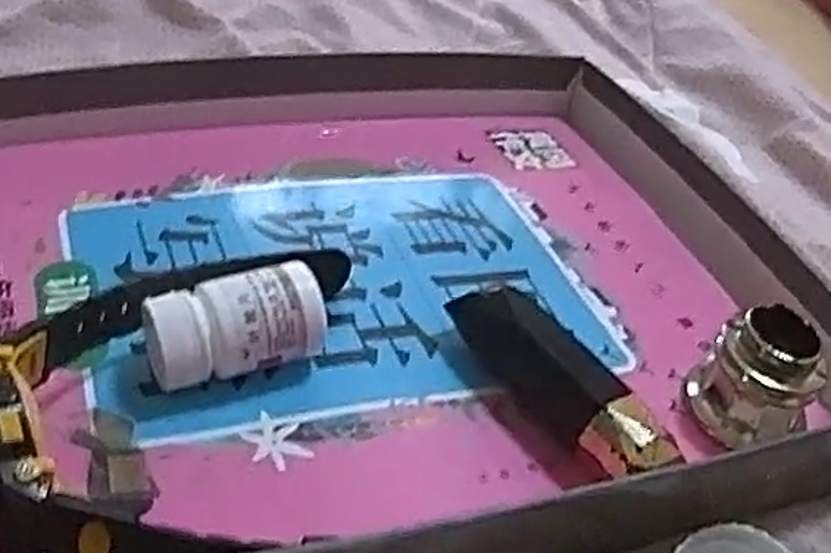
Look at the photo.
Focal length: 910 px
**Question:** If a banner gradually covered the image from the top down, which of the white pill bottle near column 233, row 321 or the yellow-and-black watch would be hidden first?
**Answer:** The white pill bottle.

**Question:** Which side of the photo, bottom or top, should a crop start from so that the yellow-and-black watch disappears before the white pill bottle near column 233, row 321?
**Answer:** Bottom.

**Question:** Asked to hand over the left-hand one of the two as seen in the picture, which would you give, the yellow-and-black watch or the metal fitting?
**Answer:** The yellow-and-black watch.

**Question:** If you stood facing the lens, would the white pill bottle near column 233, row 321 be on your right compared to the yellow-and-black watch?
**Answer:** No.

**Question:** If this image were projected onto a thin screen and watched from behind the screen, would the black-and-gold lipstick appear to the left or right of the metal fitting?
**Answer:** Right.

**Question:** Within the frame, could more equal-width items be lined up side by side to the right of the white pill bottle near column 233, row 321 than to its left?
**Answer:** Yes.

